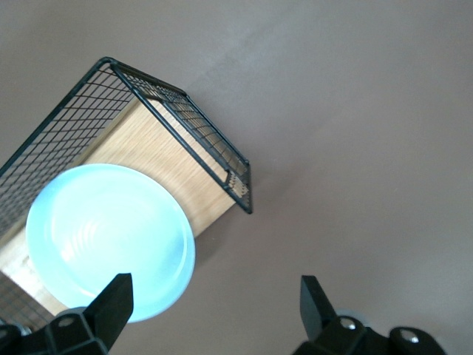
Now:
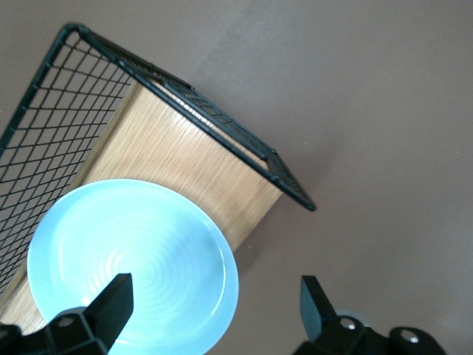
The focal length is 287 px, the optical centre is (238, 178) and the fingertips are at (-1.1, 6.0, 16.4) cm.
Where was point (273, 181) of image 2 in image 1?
[227, 191]
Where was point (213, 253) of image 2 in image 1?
[178, 236]
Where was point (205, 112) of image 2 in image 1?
[190, 126]
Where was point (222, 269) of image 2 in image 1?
[182, 249]
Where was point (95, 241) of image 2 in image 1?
[84, 210]
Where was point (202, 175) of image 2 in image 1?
[180, 173]
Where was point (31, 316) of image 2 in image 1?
[18, 263]
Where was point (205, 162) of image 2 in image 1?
[184, 163]
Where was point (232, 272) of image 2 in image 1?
[190, 253]
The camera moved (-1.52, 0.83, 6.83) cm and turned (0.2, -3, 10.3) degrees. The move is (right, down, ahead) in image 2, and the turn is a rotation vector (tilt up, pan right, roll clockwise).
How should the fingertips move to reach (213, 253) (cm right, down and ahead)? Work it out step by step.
Match in image 1: (178, 236)
Lens distortion: small
With the camera's turn undone = (178, 236) rotated by (-0.2, 3, -10.3) degrees = (205, 245)
Parallax in x = 205 - 213 = -8 px, too small to triangulate
Estimated depth ≈ 24.9 cm
Right of the camera = (x - centre x) · depth / focal length = (213 - 238) · 24.9 / 287 = -2.2 cm
Down from the camera = (y - centre y) · depth / focal length = (253 - 178) · 24.9 / 287 = 6.5 cm
From the fingertips = (right, down, depth) - fingertips = (-2.2, 6.5, 24.9) - (-1.1, 6.0, 16.4) = (-1.1, 0.5, 8.5) cm
Between the fingers? no
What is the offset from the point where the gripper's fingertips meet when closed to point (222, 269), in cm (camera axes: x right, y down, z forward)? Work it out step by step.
Match in image 1: (182, 249)
Lens distortion: small
With the camera's turn undone = (182, 249) rotated by (-0.2, 3, -10.3) degrees = (211, 257)
Parallax in y = 257 - 269 = -12 px
Pixels from centre = 257 - 178 = 79 px
Depth = (focal length · move down - pixels from centre · move ahead) / parallax = (287 · 0.83 - 79 · 6.83) / (-12) = (238.21 - 539.57) / (-12) = -301.36 / (-12) = 25.1 cm
Right of the camera = (x - centre x) · depth / focal length = (222 - 238) · 25.1 / 287 = -1.4 cm
Down from the camera = (y - centre y) · depth / focal length = (269 - 178) · 25.1 / 287 = 8.0 cm
From the fingertips = (right, down, depth) - fingertips = (-1.4, 8.0, 25.1) - (-1.1, 6.0, 16.4) = (-0.3, 2.0, 8.7) cm
Between the fingers? no
